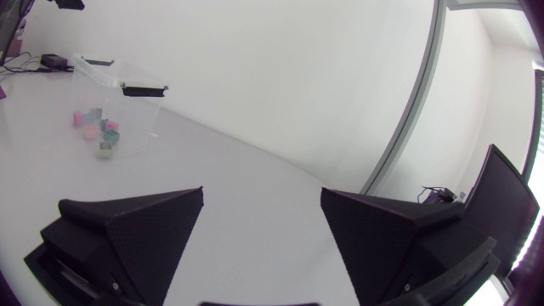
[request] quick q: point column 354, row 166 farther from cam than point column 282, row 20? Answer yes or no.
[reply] Yes
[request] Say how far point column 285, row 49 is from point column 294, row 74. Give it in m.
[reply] Around 0.109 meters.
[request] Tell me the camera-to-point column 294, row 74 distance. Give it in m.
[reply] The depth is 0.743 meters.
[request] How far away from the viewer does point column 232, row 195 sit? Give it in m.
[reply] 0.424 meters, roughly.
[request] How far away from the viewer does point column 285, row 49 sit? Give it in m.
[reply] Estimated at 0.709 meters.
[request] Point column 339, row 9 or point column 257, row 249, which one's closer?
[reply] The closer one is point column 257, row 249.
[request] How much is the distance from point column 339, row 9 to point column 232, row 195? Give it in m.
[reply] They're about 0.845 meters apart.
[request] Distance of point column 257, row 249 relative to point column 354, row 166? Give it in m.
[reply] It comes to 0.752 meters.
